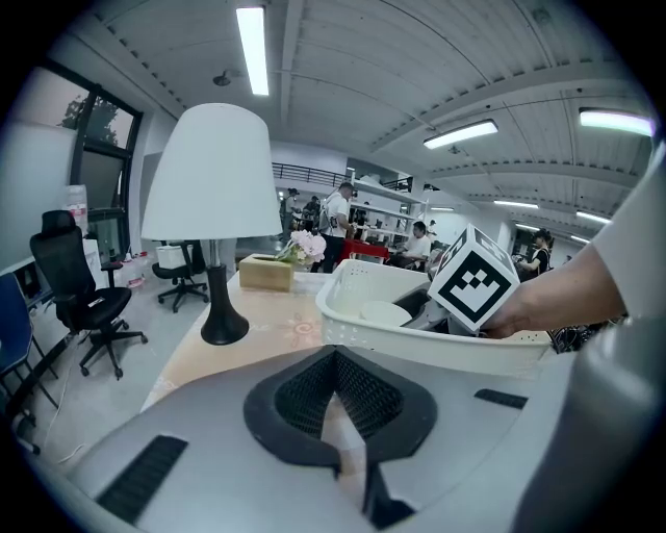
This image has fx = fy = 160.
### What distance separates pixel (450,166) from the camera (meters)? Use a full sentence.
The camera is separated from pixel (450,166) by 2.74 m.

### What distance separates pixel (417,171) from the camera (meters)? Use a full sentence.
The camera is separated from pixel (417,171) by 3.31 m.

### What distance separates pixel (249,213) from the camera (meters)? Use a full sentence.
The camera is separated from pixel (249,213) by 0.16 m.

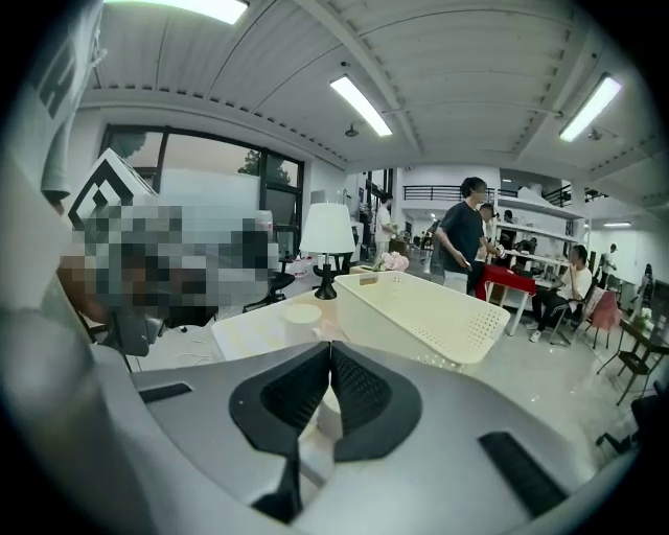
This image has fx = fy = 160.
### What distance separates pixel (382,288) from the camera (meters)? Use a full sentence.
The camera is separated from pixel (382,288) by 0.50 m.

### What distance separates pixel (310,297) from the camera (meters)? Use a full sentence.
The camera is separated from pixel (310,297) by 0.63 m.

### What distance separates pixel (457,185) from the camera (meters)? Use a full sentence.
The camera is separated from pixel (457,185) by 3.89 m.

